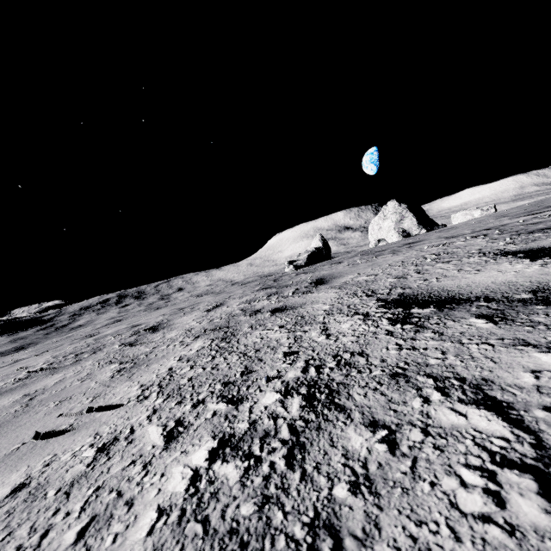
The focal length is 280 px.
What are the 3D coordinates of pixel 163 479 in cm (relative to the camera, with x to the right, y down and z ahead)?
(-31, 56, 76)

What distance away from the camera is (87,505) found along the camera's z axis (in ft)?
2.46

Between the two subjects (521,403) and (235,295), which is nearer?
(521,403)

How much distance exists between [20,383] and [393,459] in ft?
12.6

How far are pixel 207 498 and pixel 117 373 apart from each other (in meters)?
1.88

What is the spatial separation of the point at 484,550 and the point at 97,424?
1458 mm

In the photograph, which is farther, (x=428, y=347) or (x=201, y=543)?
(x=428, y=347)

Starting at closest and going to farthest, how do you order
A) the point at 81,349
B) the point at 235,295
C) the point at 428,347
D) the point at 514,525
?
the point at 514,525
the point at 428,347
the point at 81,349
the point at 235,295

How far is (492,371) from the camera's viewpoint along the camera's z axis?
787mm

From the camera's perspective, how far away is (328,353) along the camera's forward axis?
1276 mm

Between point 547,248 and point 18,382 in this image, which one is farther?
point 18,382

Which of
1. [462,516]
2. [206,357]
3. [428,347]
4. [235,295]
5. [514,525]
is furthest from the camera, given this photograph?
[235,295]

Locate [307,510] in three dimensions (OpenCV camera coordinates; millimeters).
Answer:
(63, 462, 540)

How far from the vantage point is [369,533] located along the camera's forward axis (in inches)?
18.3

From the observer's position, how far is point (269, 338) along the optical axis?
1812mm

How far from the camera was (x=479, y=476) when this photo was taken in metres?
0.50

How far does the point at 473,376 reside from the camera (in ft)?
2.60

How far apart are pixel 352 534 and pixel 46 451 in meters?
1.33

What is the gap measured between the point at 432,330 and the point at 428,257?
2.19 m

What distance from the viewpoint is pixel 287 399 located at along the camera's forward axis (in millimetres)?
983

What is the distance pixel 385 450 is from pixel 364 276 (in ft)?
8.63

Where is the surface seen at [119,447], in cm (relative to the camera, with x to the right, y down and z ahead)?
(-57, 63, 101)

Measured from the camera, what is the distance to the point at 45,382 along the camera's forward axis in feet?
8.57
